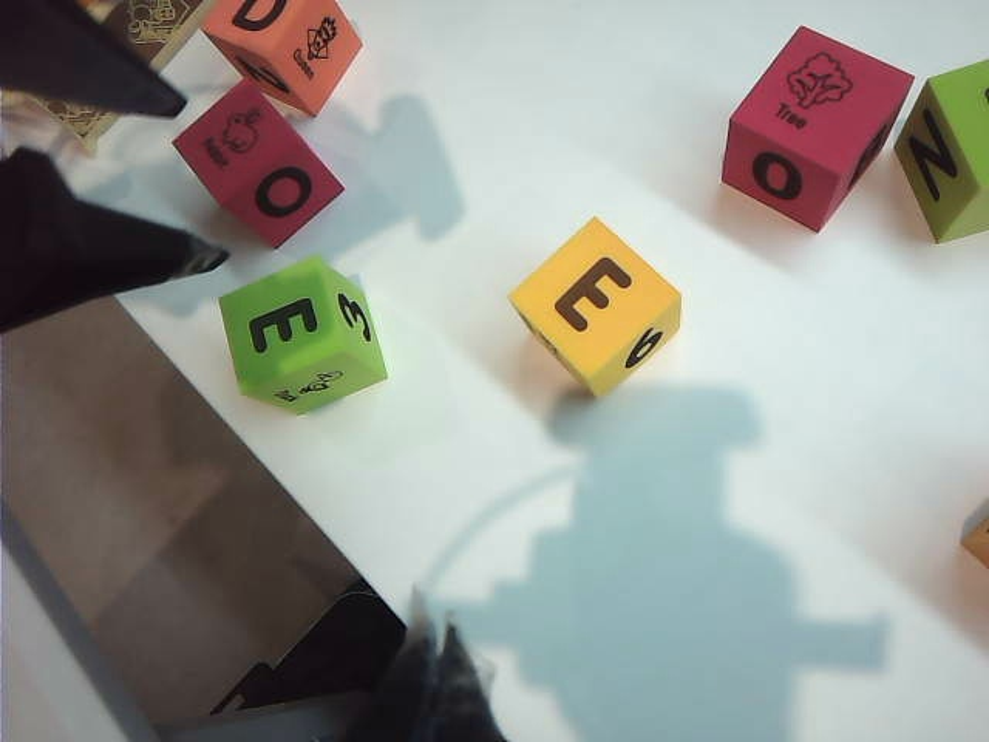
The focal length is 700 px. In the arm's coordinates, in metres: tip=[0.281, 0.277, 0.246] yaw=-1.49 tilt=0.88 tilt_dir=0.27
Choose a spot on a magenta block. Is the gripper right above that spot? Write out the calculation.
Magenta block: at (258, 164)
Where the gripper would land: (600, 610)
Gap right in the picture ~ -0.154 m
Gap up in the picture ~ 0.198 m
Picture right, in the arm's axes = (cos(yaw), sin(yaw)) = (cos(-1.49), sin(-1.49)) = (0.081, -0.997)
Picture up, in the arm's axes = (-sin(yaw), cos(yaw)) = (0.997, 0.081)
Move = gap right * picture right + gap up * picture up = -0.154 * (0.081, -0.997) + 0.198 * (0.997, 0.081) = (0.185, 0.170) m
Target = tip + move = (0.281, 0.277) + (0.185, 0.170) = (0.466, 0.447) m
Length of the move = sqrt(0.185**2 + 0.170**2) = 0.251 m
Lined up (within 0.02 m)? 0.251 >= 0.02, so no
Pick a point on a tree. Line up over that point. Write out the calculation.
Tree: at (815, 125)
Where the gripper would land: (600, 610)
Gap right in the picture ~ 0.093 m
Gap up in the picture ~ 0.184 m
Picture right, in the arm's axes = (cos(yaw), sin(yaw)) = (cos(-1.49), sin(-1.49)) = (0.081, -0.997)
Picture up, in the arm's axes = (-sin(yaw), cos(yaw)) = (0.997, 0.081)
Move = gap right * picture right + gap up * picture up = 0.093 * (0.081, -0.997) + 0.184 * (0.997, 0.081) = (0.191, -0.078) m
Target = tip + move = (0.281, 0.277) + (0.191, -0.078) = (0.472, 0.199) m
Length of the move = sqrt(0.191**2 + (-0.078)**2) = 0.206 m
Lined up already (within 0.02 m)? 0.206 >= 0.02, so no
